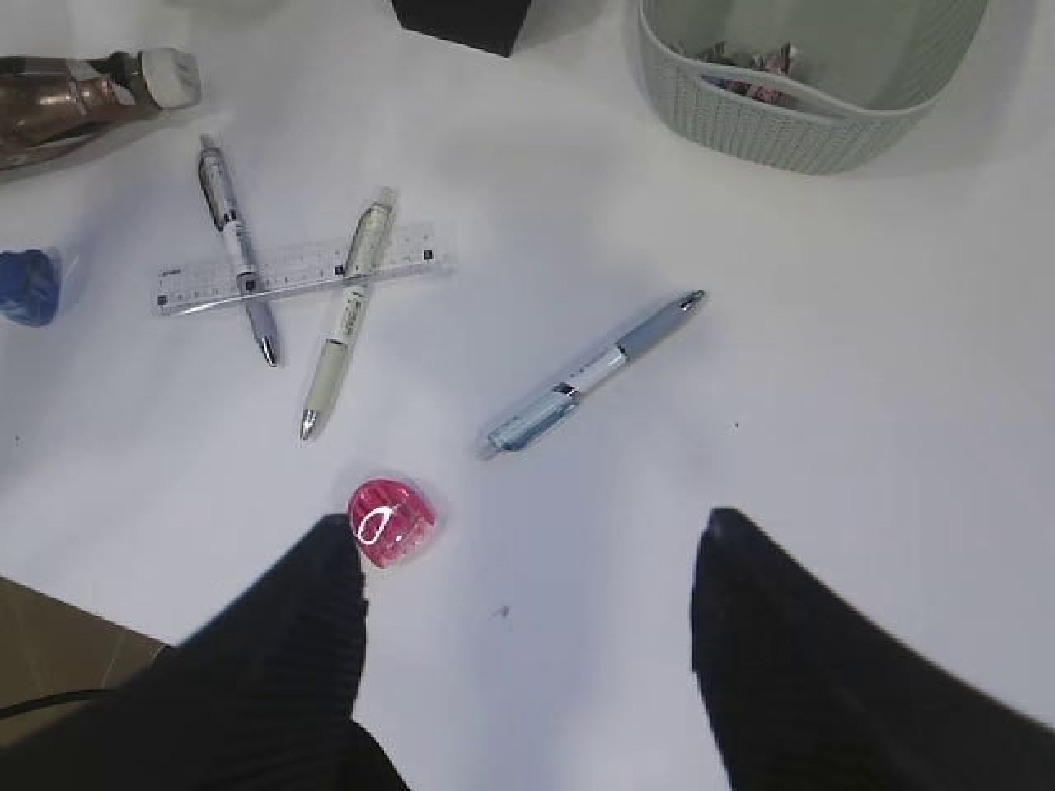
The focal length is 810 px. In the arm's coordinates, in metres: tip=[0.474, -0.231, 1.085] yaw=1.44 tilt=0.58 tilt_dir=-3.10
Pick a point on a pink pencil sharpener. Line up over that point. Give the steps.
Pink pencil sharpener: at (393, 523)
Going straight down, the gripper lands at: (575, 496)
Error right in the picture ≈ -0.090 m
Error up in the picture ≈ -0.012 m
Picture right, in the arm's axes = (cos(yaw), sin(yaw)) = (cos(1.44), sin(1.44)) = (0.130, 0.991)
Picture up, in the arm's axes = (-sin(yaw), cos(yaw)) = (-0.991, 0.130)
Move = error right * picture right + error up * picture up = -0.090 * (0.130, 0.991) + (-0.012) * (-0.991, 0.130) = (0.000, -0.091) m
Goal = tip + move = (0.474, -0.231) + (0.000, -0.091) = (0.474, -0.322) m
Distance to move = sqrt(0.000^2 + (-0.091)^2) = 0.091 m
Lined up already (within 0.02 m)? 0.091 >= 0.02, so no
